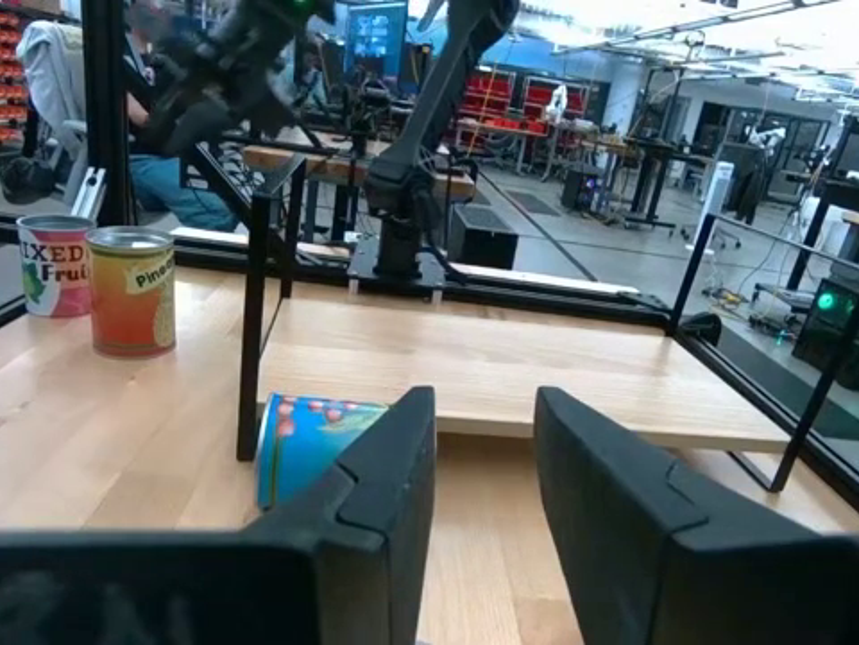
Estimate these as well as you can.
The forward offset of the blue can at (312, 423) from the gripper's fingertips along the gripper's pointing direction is 19.4cm.
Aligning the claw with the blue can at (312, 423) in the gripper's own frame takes 8.3cm left and 11.3cm down.
